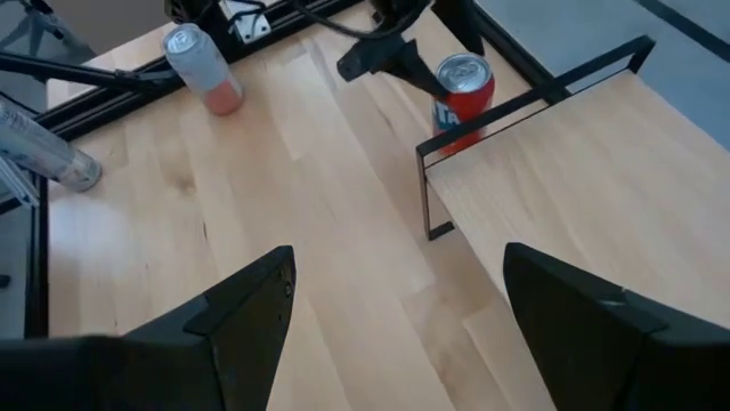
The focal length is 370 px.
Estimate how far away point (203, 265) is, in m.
0.471
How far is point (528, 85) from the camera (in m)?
0.496
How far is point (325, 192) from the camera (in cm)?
48.5
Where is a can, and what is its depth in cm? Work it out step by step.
Pixel: (31, 146)
Edges: (33, 171), (54, 133)
Apparent size = √((54 - 33)² + (171 - 133)²) = 43 px
True size ≈ 5.8 cm
Depth = focal length × true size / apparent size = 370 × 5.8 / 43 = 49.9 cm
